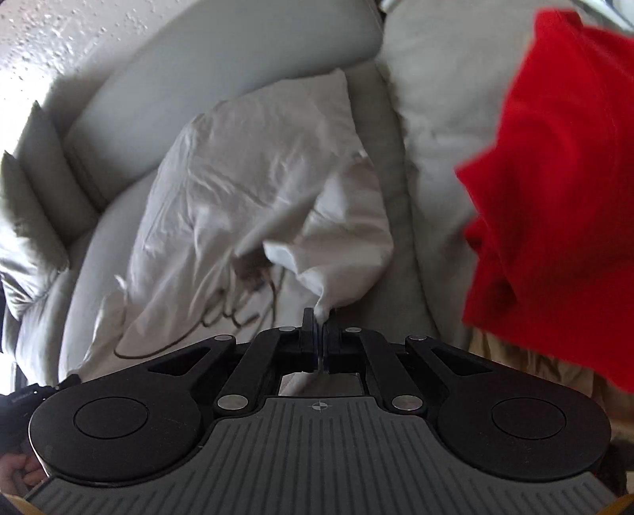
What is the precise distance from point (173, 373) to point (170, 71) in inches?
24.39

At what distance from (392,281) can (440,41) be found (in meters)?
0.278

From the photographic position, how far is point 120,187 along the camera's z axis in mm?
683

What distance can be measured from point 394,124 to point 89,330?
0.567 meters

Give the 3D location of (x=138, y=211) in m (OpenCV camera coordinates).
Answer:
(-0.352, -0.088, 0.487)

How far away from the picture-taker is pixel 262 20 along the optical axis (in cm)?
37.8

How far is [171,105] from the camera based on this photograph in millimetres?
507

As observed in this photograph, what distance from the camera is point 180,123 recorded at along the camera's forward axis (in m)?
0.534

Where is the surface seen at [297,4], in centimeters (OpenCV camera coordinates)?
(-3.9, -41.6, 35.2)

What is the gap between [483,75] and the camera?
19.0 centimetres

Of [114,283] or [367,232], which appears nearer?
[367,232]

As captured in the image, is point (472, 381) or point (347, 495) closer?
point (347, 495)

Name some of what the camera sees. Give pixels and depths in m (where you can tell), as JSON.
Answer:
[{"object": "tan fabric", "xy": [531, 364]}, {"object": "sofa", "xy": [222, 67], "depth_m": 0.444}, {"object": "bright red cloth", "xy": [554, 190]}]

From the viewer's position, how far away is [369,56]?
1.306 feet

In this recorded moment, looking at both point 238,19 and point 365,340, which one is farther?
point 238,19

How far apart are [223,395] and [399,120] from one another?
0.311 meters

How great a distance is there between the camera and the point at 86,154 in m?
0.613

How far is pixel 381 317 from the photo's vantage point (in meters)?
0.194
